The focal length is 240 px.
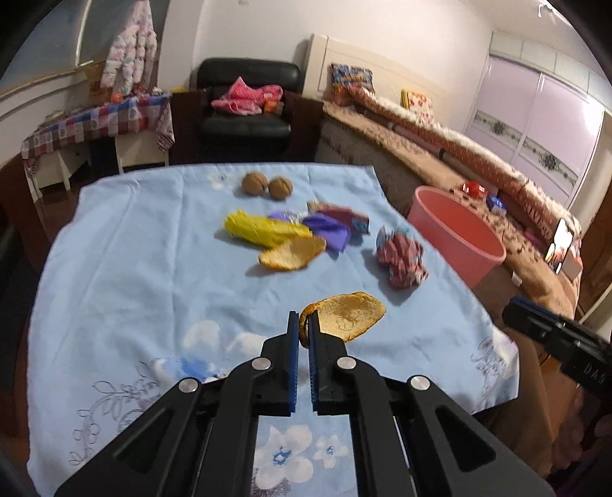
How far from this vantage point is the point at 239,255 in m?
0.25

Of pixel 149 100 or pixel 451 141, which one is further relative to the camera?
pixel 149 100

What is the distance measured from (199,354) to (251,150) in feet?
4.56

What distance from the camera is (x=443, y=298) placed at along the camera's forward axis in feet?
0.85

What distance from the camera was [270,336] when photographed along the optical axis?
187 mm

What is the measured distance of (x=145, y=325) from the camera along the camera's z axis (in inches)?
6.36

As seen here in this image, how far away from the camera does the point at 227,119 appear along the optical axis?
1176 mm

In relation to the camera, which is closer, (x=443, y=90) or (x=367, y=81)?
(x=367, y=81)

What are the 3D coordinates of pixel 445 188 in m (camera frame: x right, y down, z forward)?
(0.431, -0.217, 0.607)

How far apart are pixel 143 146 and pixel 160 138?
0.556ft

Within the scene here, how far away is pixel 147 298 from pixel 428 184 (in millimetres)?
776

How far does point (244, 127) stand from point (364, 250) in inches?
49.37

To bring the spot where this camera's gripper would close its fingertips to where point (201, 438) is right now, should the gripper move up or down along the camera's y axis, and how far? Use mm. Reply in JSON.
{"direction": "down", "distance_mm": 19}

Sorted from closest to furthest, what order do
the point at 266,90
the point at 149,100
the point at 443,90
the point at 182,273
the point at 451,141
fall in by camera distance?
the point at 182,273 → the point at 451,141 → the point at 149,100 → the point at 266,90 → the point at 443,90

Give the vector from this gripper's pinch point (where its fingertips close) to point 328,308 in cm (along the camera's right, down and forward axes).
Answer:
(1.5, -0.5, 1.3)

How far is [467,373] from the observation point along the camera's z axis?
0.587 feet

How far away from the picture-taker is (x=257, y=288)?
0.721 feet

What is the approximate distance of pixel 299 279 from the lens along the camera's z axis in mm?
239

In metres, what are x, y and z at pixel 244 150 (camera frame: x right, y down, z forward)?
(-0.364, -0.665, 1.298)

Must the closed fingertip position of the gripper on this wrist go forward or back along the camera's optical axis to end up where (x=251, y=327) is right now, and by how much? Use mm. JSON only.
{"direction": "forward", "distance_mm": 58}

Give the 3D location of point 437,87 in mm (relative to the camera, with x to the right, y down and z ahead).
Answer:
(1454, -1879, 1753)

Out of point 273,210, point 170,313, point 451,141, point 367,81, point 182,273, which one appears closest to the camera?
point 170,313

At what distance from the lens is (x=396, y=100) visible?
1.78 metres

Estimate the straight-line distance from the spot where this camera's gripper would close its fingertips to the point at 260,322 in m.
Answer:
0.08

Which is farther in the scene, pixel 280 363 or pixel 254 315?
pixel 254 315

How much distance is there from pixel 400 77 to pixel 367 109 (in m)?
0.95

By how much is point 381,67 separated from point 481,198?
5.964 feet
